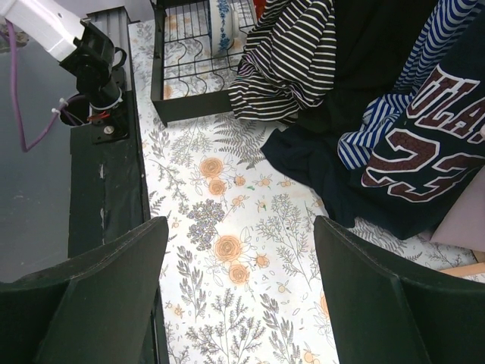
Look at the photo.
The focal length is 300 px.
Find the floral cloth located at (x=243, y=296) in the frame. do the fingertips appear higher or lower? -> higher
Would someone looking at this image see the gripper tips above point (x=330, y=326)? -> yes
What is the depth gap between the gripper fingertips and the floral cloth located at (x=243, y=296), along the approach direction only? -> 6.8 centimetres
